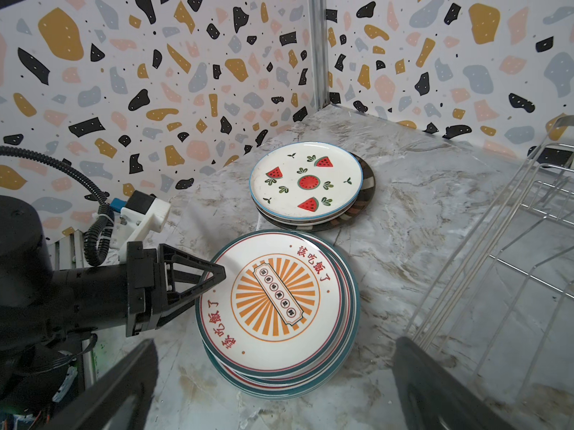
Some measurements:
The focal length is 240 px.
Query: Which sits closer to the camera, the watermelon plate at pixel 306,182 or the sunburst plate at pixel 274,293, in this frame?
A) the sunburst plate B) the watermelon plate
Result: A
Query: I'd like the distance from the camera to the spot at pixel 276,311.
A) 30.0 cm B) 126.3 cm C) 61.5 cm
Result: A
Query: closer to camera: the spot at pixel 198,129 or the spot at pixel 525,128?
A) the spot at pixel 198,129 B) the spot at pixel 525,128
Result: B
Query: How much extra depth does the spot at pixel 344,51 have over the spot at pixel 512,193?
A) 23.5 cm B) 8.3 cm C) 14.0 cm
Result: A
Query: Find the distance between the spot at pixel 313,15 and the camera.
A) 61.8 cm B) 96.7 cm
Result: A
Query: From the spot at pixel 198,129, how far is the watermelon plate at pixel 306,182?
A) 64.5 cm B) 32.1 cm C) 129.6 cm
Result: B
